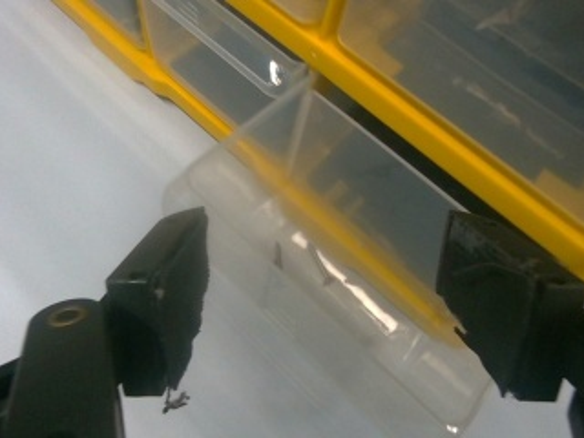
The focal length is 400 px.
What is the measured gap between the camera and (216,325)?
0.710ft

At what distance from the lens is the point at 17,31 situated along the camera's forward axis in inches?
11.04

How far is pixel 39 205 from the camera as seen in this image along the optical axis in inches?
9.01

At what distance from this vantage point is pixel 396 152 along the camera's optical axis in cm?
15.9

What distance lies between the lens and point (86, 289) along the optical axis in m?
0.213

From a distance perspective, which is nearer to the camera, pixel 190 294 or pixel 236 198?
pixel 190 294

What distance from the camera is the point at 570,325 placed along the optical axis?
0.072 m

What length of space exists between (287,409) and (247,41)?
0.179 meters

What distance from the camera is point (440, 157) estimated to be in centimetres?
14.6

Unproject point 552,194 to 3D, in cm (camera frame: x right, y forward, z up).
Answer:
(8.6, 13.2, 0.8)

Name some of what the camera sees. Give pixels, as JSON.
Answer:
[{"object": "clear drawer", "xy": [336, 274]}]

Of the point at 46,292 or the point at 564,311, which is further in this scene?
the point at 46,292

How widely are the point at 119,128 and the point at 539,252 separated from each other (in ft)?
0.826

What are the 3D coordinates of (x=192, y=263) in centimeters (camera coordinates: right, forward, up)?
(-2.1, 8.4, -0.9)

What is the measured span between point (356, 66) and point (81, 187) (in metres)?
0.181

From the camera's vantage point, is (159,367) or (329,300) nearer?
(159,367)

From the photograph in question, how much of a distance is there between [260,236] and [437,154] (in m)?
0.126

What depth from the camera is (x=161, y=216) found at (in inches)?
9.37
